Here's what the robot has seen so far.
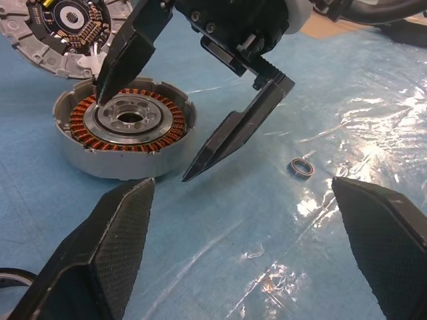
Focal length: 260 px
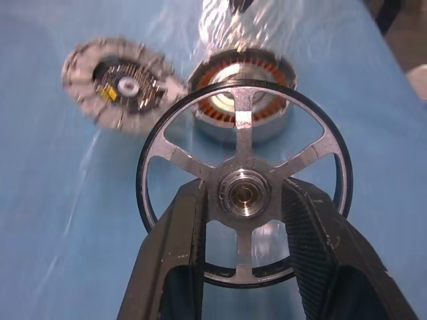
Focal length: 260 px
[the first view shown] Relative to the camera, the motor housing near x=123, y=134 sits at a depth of 17.5 cm.
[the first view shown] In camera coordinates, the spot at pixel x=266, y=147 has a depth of 24.9 cm.
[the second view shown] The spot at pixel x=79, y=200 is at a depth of 23.0 cm.
